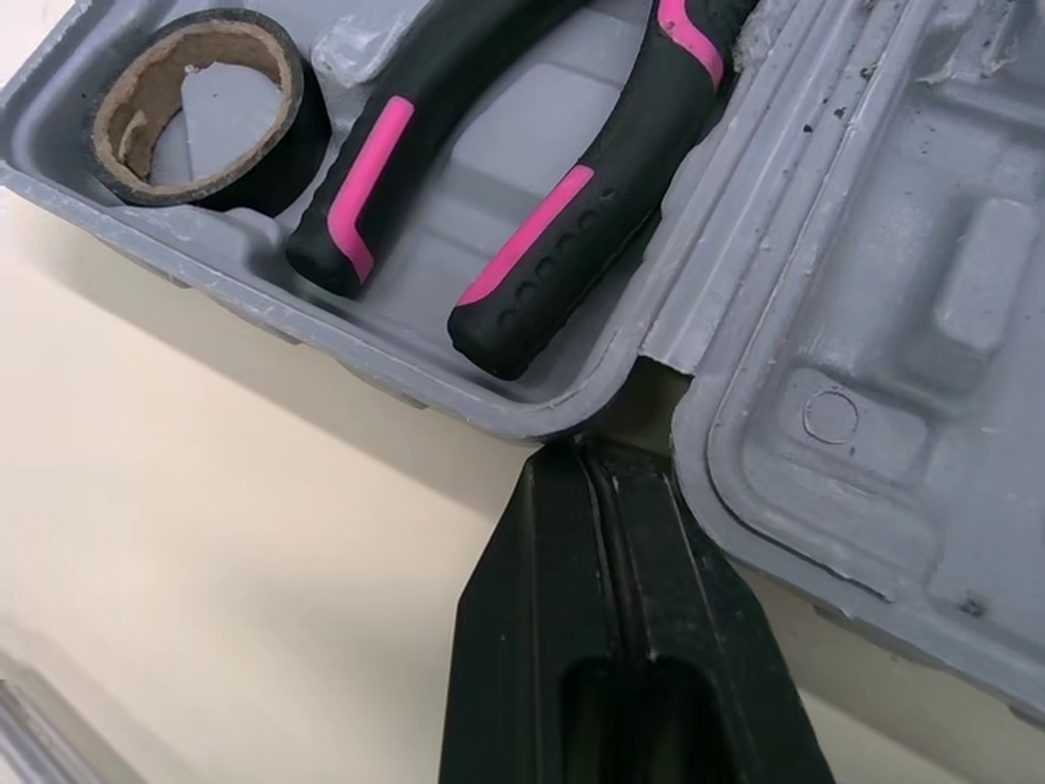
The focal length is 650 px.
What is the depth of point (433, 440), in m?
0.104
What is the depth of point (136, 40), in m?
0.123
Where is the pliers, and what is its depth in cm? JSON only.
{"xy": [462, 41], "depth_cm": 10.6}
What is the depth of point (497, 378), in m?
0.096
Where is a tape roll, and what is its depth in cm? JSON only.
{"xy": [139, 102], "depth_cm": 11.8}
